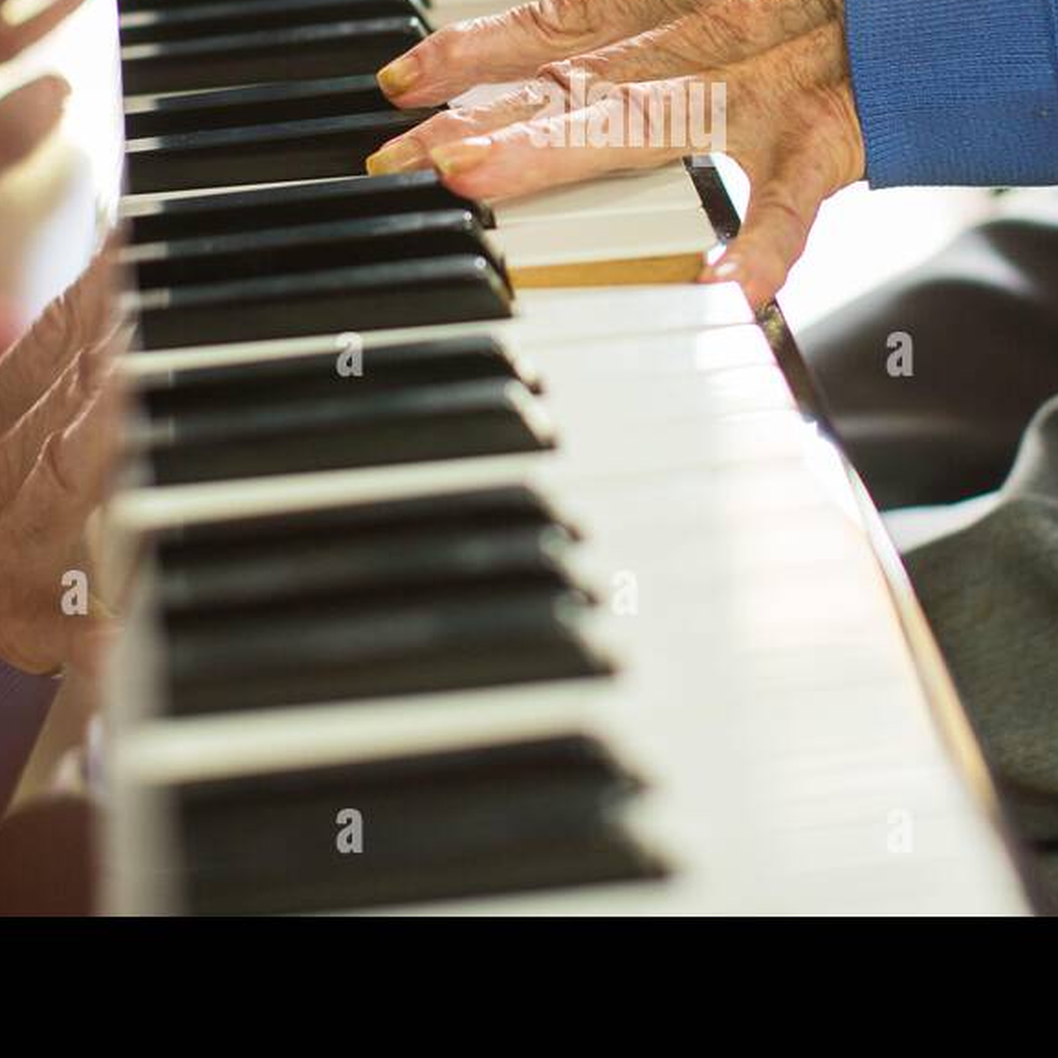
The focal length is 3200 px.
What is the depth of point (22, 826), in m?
0.856
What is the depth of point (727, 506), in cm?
71.7
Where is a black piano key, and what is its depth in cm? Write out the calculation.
Pixel: (411, 831)
Edge pixels: (182, 849), (629, 802)
Apparent span = sqrt((629 - 182)**2 + (849 - 802)**2) = 449 px
Physical span ~ 9.0 cm
Distance = focal length * physical span / apparent span = 3200 * 9.0 / 449 = 64.1 cm
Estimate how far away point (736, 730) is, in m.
0.660
